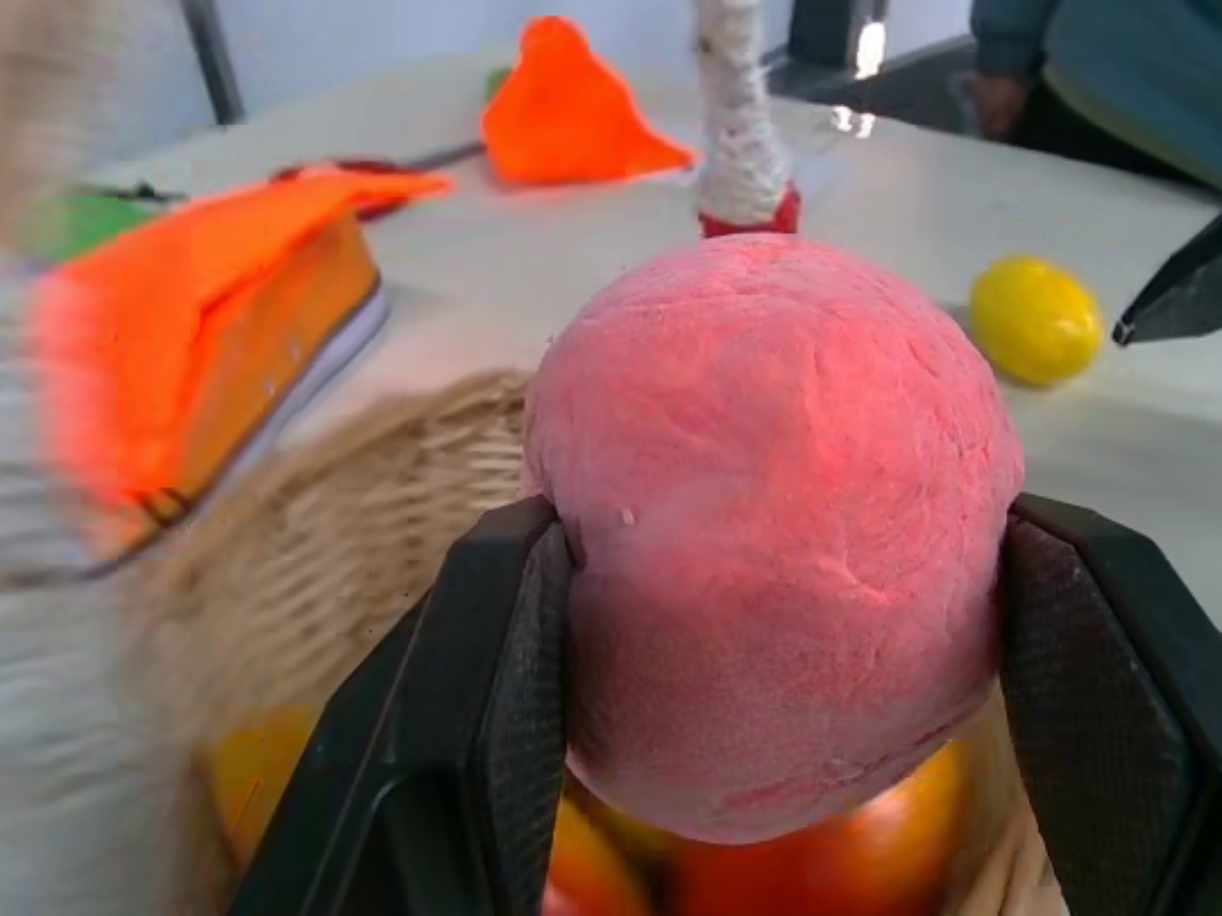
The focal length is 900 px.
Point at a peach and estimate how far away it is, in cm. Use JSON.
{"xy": [774, 533], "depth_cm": 8.2}
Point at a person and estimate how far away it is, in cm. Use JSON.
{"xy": [1198, 21], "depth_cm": 65.5}
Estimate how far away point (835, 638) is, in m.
0.082
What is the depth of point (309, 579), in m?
0.220
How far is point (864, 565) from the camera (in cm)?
8.2
